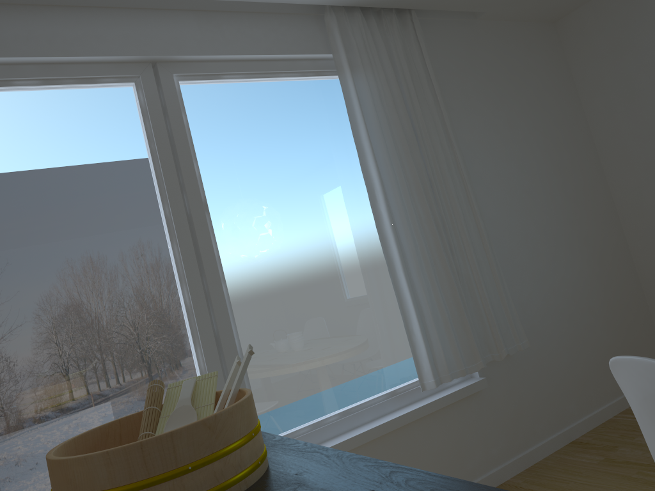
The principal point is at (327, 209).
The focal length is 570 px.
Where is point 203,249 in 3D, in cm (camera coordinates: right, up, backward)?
(-57, -18, -258)

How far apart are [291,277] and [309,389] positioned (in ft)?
1.77

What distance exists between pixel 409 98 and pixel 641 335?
2.35 metres

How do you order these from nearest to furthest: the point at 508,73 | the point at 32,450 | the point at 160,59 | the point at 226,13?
the point at 32,450
the point at 160,59
the point at 226,13
the point at 508,73

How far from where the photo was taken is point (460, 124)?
3.50 m

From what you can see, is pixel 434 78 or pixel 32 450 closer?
pixel 32 450

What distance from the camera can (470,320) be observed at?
9.86 ft

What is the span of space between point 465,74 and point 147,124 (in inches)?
80.9

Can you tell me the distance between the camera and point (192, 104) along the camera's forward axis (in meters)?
2.76

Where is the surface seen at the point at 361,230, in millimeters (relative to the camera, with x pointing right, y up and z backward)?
(182, -112, -3065)

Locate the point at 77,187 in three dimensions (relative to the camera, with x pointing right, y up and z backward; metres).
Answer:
(-1.06, 0.09, -2.41)

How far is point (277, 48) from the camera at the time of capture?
2.97m

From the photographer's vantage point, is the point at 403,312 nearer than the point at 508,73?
Yes

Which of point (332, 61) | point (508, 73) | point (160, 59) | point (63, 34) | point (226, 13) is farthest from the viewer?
point (508, 73)

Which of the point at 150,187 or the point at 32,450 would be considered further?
the point at 150,187

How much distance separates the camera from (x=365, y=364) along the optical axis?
2.88 meters

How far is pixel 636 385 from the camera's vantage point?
137 centimetres

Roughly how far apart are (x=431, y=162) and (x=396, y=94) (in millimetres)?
432

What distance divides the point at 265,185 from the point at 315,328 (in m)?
0.76

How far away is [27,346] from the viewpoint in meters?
2.18

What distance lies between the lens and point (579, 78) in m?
4.17

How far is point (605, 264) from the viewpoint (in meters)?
3.87

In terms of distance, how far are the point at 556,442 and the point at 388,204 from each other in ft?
5.61
